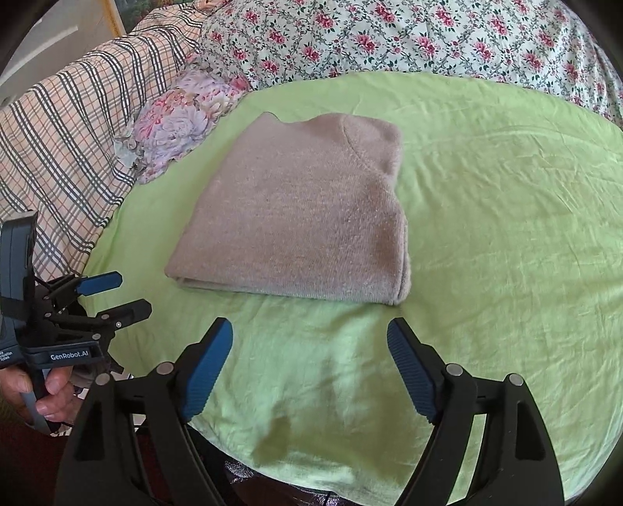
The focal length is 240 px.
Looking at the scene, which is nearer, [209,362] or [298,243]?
[209,362]

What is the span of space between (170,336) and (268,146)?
0.801ft

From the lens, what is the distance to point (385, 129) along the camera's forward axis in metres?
0.266

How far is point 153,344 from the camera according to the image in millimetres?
210

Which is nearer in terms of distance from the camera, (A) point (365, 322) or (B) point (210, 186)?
(A) point (365, 322)

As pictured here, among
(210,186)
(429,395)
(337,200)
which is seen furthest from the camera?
(210,186)

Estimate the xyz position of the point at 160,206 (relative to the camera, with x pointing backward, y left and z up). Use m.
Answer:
(-0.378, 0.277, 0.104)

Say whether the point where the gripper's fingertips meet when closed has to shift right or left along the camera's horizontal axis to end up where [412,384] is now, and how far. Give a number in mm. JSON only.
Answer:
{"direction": "right", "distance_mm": 38}

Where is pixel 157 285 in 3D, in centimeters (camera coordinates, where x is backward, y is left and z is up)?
(-25.3, 18.7, -2.8)

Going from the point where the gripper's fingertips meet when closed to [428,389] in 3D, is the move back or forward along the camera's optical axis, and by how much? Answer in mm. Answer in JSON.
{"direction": "back", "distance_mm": 63}

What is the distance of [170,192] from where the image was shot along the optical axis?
400 mm

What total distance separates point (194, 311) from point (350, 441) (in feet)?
0.615

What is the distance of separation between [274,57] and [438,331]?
2.320 ft

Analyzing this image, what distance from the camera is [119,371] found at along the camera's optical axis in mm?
96

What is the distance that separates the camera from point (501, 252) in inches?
6.17

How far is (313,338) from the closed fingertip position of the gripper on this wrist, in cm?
4.9

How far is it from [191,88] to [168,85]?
0.307ft

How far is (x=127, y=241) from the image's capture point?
327mm

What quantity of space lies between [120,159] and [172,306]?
21.82 inches

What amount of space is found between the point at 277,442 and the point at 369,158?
271mm

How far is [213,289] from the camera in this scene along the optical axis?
23.1 cm

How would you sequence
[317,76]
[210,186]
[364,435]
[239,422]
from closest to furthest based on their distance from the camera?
[364,435]
[239,422]
[210,186]
[317,76]

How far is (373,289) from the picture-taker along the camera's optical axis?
0.161m

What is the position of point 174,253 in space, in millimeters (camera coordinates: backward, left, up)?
(-229, 145, 9)

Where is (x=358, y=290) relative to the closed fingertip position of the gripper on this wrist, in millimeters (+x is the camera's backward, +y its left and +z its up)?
(-37, -33, 16)

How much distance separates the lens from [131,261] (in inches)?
11.45

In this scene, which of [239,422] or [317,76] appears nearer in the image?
[239,422]
